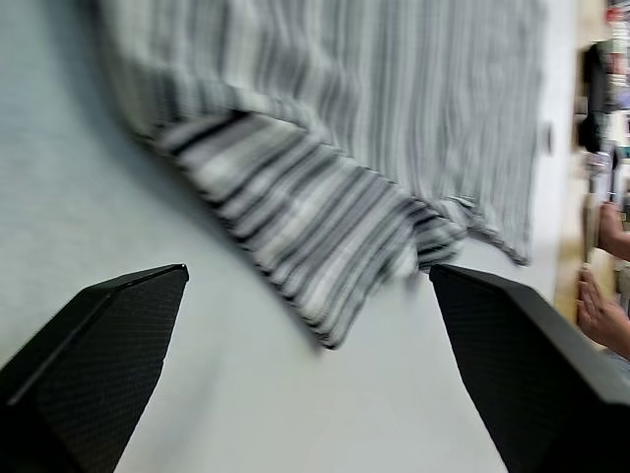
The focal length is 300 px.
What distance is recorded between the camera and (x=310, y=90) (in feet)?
0.478

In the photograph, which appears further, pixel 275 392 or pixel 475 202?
pixel 475 202

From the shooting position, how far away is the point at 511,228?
0.341m

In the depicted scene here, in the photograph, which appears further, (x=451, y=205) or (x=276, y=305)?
(x=451, y=205)

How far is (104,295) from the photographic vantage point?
0.213 ft

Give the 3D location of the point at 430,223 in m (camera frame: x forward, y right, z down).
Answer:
(0.212, 0.084, -0.023)

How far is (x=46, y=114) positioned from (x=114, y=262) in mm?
49

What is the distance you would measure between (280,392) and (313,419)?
0.099ft

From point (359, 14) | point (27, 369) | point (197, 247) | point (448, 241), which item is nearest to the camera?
point (27, 369)

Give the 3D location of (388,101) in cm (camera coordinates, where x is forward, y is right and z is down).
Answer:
(18.6, 4.7, -9.5)

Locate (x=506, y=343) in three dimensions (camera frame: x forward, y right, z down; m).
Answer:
(0.065, 0.042, 0.019)

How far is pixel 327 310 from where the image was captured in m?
0.159

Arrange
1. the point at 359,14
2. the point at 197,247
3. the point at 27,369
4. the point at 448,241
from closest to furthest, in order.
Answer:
the point at 27,369, the point at 197,247, the point at 359,14, the point at 448,241

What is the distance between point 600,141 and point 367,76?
72.0cm

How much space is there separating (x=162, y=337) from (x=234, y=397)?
62mm

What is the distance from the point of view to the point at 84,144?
0.096 metres

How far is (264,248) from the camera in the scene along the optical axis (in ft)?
0.445

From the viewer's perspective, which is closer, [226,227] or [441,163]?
[226,227]

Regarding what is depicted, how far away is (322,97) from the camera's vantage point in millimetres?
152

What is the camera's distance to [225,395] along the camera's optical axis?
131 mm

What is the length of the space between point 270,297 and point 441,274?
0.259ft

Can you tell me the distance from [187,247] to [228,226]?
0.062 feet

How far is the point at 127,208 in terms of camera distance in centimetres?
10.5
